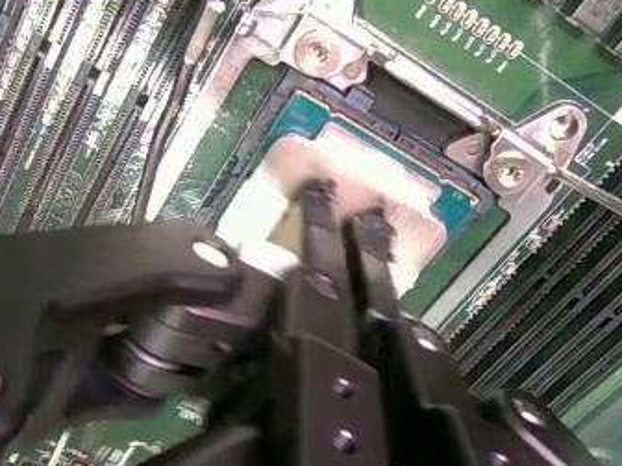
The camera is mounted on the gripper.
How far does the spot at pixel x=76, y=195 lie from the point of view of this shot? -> ~16 cm
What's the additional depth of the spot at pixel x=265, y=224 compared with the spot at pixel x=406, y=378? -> ~4 cm
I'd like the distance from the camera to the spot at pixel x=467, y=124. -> ~15 cm
